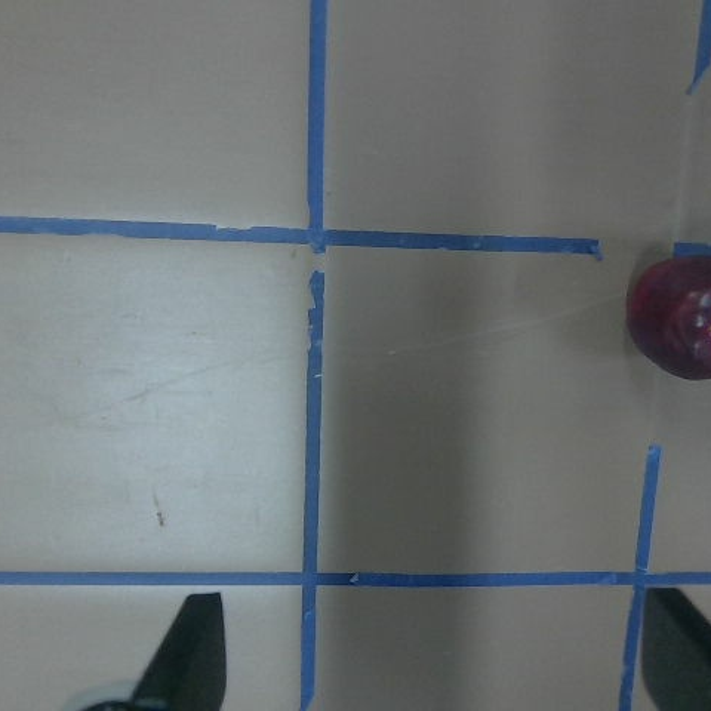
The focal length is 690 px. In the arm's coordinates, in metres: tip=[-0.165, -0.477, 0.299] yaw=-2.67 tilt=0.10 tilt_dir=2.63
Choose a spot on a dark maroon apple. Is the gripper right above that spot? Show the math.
Dark maroon apple: at (699, 311)
Going straight down, the gripper lands at: (368, 358)
Error right in the image ≈ 0.188 m
Error up in the image ≈ 0.037 m
Image right, in the arm's axes = (cos(yaw), sin(yaw)) = (cos(-2.67), sin(-2.67)) = (-0.891, -0.454)
Image up, in the arm's axes = (-sin(yaw), cos(yaw)) = (0.454, -0.891)
Move = error right × image right + error up × image up = 0.188 × (-0.891, -0.454) + 0.037 × (0.454, -0.891) = (-0.151, -0.118) m
Target = tip + move = (-0.165, -0.477) + (-0.151, -0.118) = (-0.316, -0.595) m
Distance to move = √((-0.151)² + (-0.118)²) = 0.192 m
Lined up (within 0.02 m)? 0.192 ≥ 0.02, so no
